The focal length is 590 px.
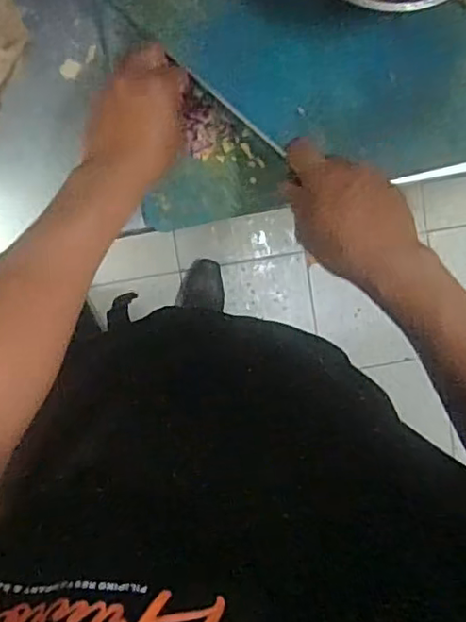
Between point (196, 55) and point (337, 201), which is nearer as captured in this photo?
point (337, 201)

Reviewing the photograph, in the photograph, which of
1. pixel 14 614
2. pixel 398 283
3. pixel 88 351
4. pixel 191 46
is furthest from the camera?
pixel 88 351

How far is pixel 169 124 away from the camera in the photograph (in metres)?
0.454

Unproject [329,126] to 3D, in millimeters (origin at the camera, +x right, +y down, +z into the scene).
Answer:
(86, -169, 549)

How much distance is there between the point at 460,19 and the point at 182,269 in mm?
843

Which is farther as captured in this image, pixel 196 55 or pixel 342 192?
pixel 196 55

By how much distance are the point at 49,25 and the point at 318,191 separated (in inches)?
11.00

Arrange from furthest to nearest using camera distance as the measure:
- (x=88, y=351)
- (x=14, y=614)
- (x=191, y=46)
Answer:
1. (x=88, y=351)
2. (x=191, y=46)
3. (x=14, y=614)

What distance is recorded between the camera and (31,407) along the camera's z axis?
35.5 cm

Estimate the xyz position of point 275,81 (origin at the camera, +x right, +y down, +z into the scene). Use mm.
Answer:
(37, -207, 537)

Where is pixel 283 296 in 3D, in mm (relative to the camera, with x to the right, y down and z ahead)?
(109, -34, 1362)

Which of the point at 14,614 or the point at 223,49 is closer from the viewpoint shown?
the point at 14,614

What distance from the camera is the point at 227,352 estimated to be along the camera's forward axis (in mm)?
579

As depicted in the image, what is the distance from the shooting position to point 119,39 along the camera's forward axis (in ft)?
1.659

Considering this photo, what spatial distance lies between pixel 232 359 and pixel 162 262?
0.761m

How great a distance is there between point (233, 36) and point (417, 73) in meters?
0.171

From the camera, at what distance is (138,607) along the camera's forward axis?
0.223 metres

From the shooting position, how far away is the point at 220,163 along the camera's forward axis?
20.85 inches

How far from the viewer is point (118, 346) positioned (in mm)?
575

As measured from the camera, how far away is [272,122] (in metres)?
0.534

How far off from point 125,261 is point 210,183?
0.790 meters

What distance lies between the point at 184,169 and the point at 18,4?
0.672 feet

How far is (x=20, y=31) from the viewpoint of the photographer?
48.4 centimetres
